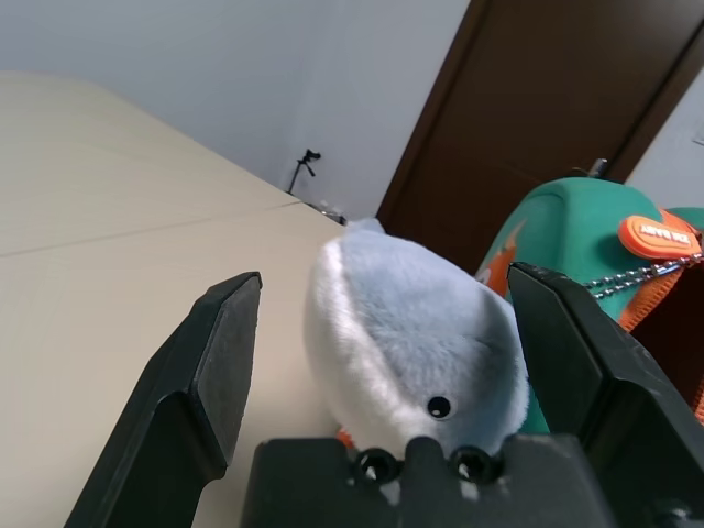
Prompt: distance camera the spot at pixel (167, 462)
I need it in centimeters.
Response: ~7.4 cm.

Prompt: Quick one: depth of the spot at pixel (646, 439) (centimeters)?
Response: ~7.0 cm.

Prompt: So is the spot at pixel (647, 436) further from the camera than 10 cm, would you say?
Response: No.

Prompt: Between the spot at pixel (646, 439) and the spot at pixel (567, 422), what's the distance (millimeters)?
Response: ~18 mm.

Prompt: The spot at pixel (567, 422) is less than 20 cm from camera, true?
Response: Yes.

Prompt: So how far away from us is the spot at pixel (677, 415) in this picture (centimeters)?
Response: ~6.7 cm.

